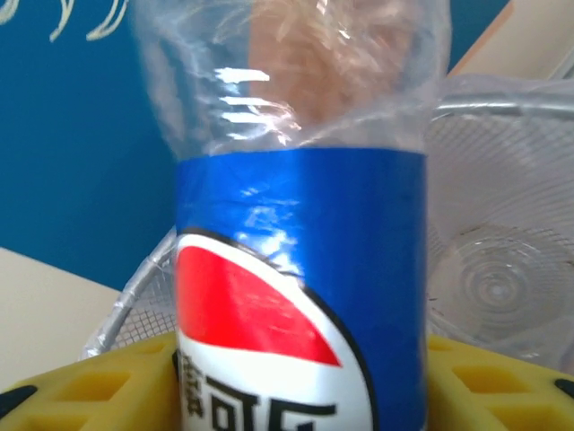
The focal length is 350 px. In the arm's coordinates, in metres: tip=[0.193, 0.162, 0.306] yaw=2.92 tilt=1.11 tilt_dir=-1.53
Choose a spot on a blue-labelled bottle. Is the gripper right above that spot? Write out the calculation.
Blue-labelled bottle: at (300, 224)
Spot straight below the gripper: (293, 346)
Error right in the image ≈ 0.025 m
Error up in the image ≈ 0.007 m
Image right, in the arm's axes = (cos(yaw), sin(yaw)) = (cos(2.92), sin(2.92)) = (-0.976, 0.220)
Image up, in the arm's axes = (-sin(yaw), cos(yaw)) = (-0.220, -0.976)
Move = error right × image right + error up × image up = 0.025 × (-0.976, 0.220) + 0.007 × (-0.220, -0.976) = (-0.026, -0.001) m
New position = tip + move = (0.193, 0.162) + (-0.026, -0.001) = (0.167, 0.161) m
Distance to move = √((-0.026)² + (-0.001)²) = 0.026 m
Lined up (within 0.02 m)? 0.026 ≥ 0.02, so no
